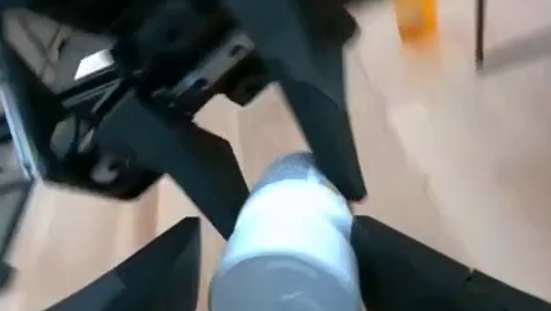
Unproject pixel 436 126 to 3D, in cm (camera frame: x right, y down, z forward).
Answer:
(13.3, -2.4, 36.3)

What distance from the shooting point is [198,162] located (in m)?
0.149

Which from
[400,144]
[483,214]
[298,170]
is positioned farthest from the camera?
[400,144]

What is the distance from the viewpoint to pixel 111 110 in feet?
0.512

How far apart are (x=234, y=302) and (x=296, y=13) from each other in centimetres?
9.1

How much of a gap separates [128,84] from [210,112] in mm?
321

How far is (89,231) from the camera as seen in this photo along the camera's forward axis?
41.2 cm

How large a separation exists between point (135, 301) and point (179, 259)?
0.018 m

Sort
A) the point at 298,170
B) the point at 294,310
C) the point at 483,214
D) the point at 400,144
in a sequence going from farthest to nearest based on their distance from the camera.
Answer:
the point at 400,144
the point at 483,214
the point at 298,170
the point at 294,310

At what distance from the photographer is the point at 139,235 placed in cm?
38.6

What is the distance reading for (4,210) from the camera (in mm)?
1990

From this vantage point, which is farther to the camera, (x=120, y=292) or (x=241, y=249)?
(x=241, y=249)

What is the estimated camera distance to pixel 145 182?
219mm

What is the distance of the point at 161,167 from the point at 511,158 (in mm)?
269

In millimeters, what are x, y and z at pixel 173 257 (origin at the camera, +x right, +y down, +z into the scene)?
(-19, 19, 78)

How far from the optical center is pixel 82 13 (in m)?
0.144

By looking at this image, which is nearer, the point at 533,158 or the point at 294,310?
the point at 294,310

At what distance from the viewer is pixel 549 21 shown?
404 mm

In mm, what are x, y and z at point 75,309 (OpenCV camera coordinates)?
(-29, 22, 57)

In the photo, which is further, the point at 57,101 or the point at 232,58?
the point at 57,101

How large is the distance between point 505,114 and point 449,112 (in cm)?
4.0

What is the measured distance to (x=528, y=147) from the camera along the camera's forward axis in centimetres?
32.2
